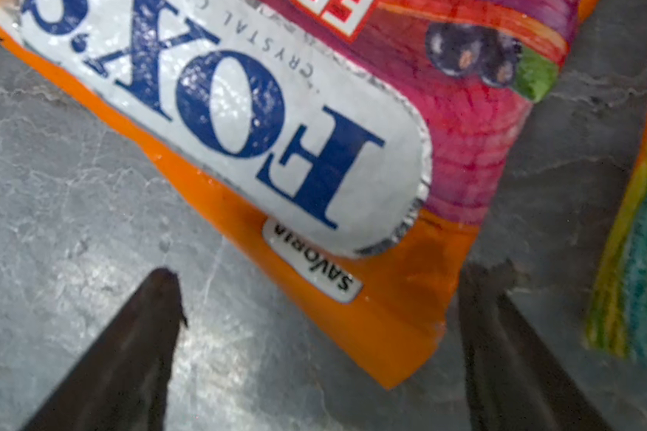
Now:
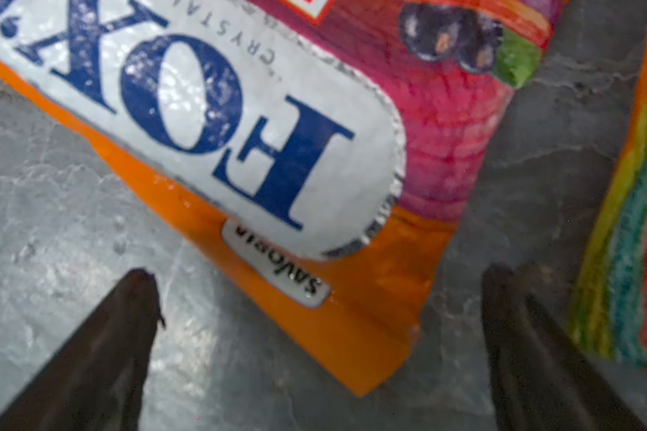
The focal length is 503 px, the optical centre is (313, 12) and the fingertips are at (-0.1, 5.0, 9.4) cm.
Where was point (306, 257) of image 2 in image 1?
[340, 254]
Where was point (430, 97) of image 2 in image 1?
[454, 108]
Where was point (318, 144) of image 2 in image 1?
[352, 150]
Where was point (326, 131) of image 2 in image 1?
[359, 139]
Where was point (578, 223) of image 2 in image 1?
[595, 229]
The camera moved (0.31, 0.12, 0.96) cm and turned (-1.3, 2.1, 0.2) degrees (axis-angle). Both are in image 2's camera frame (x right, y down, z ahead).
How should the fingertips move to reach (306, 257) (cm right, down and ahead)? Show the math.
Match in image 1: (340, 254)
Lens distortion: small
Without the rotation = (340, 254) rotated by (1.3, -2.1, -0.2) degrees = (322, 240)
Disparity in y = 240 - 257 = -17 px
Pixels from centre = 240 - 12 = 228 px
Depth = (focal length * move down - pixels from centre * move ahead) / disparity = (503 * 0.12 - 228 * 0.96) / (-17) = (60.36 - 218.88) / (-17) = -158.52 / (-17) = 9.3 cm
Right of the camera ~ -0.1 cm
Down from the camera ~ 4.3 cm
From the fingertips = (right, down, depth) - fingertips = (-0.1, 4.3, 9.3) - (-0.1, 5.0, 9.4) = (0.0, -0.7, -0.1) cm
If I closed now, would that point be between the fingertips? yes
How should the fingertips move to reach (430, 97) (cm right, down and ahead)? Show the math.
Match in image 1: (454, 108)
Lens distortion: small
Without the rotation = (454, 108) rotated by (1.3, -2.1, -0.2) degrees = (434, 95)
Disparity in x = 434 - 430 = 4 px, too small to triangulate
Estimated depth ~ 9.0 cm
Right of the camera = (x - centre x) * depth / focal length = (430 - 313) * 9.0 / 503 = 2.1 cm
Down from the camera = (y - centre y) * depth / focal length = (97 - 12) * 9.0 / 503 = 1.5 cm
From the fingertips = (right, down, depth) - fingertips = (2.1, 1.5, 9.0) - (-0.1, 5.0, 9.4) = (2.2, -3.5, -0.4) cm
If I closed now, would that point be between the fingertips? no
